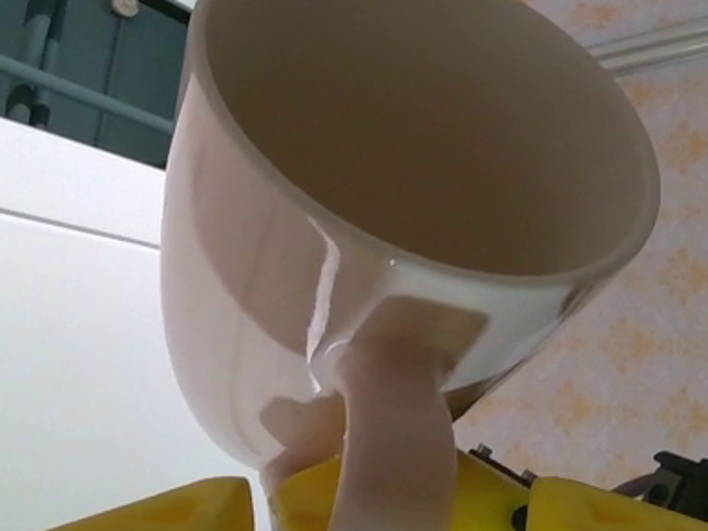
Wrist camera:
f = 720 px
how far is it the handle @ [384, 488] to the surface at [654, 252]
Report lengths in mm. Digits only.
742
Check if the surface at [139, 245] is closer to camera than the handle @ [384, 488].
No.
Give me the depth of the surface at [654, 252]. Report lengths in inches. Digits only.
29.7
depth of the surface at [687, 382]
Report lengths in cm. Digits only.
70.4
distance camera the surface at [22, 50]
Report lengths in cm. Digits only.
200.9
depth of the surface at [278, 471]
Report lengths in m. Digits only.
0.130
